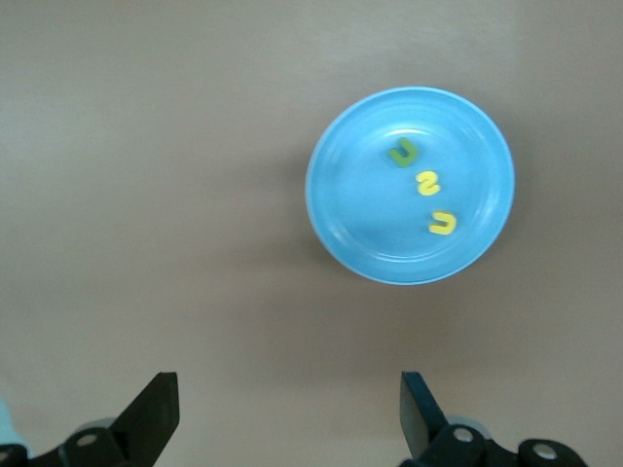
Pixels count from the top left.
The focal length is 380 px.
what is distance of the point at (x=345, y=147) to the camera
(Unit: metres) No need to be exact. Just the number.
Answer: 0.37
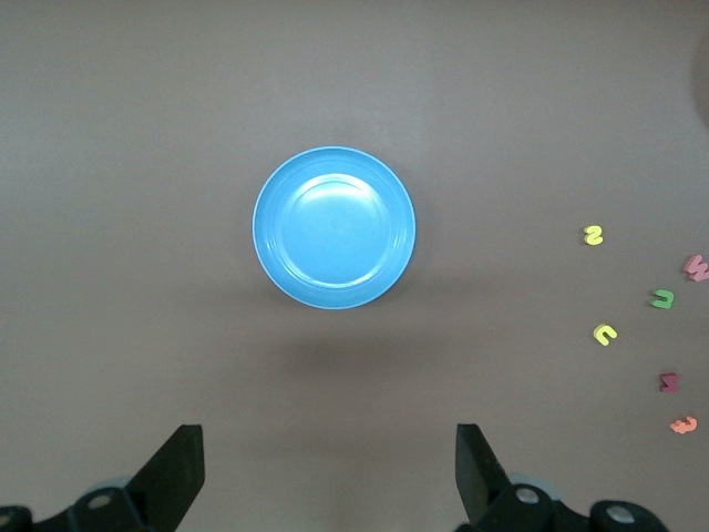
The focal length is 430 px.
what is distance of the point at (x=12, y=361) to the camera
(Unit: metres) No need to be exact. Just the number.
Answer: 0.57
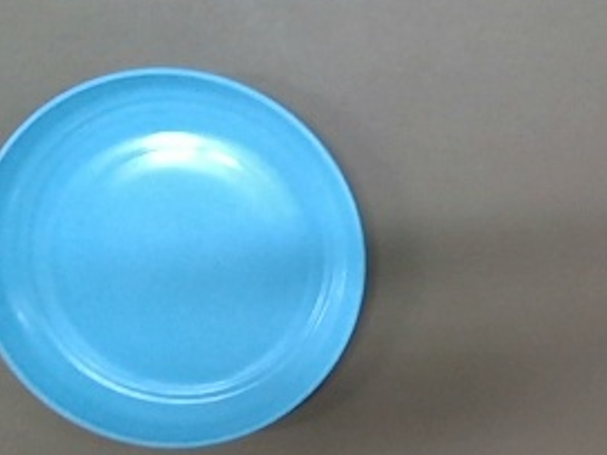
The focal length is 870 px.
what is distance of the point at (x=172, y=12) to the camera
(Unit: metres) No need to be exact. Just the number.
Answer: 0.46
